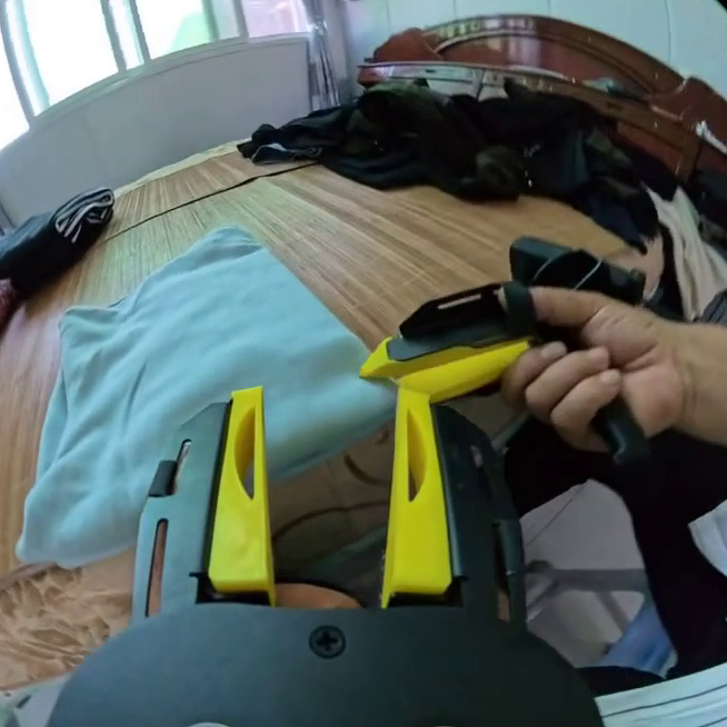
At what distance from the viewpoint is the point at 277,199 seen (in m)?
0.830

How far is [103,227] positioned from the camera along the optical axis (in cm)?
96.9

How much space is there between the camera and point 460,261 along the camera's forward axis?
1.800 ft

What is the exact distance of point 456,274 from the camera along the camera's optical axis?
20.48 inches

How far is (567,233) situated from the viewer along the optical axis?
0.659m

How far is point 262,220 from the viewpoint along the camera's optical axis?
0.724m

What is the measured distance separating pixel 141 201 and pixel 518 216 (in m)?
1.484

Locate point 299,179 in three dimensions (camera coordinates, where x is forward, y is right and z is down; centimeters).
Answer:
(95.4, -20.1, -62.9)

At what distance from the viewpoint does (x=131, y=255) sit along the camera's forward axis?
0.704 m

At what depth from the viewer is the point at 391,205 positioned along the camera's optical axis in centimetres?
74.5

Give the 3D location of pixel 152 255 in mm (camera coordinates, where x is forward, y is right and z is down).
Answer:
(676, -537, -299)

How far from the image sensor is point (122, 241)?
2.592ft

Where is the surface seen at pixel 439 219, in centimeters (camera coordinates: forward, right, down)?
(67.9, 17.8, -33.2)
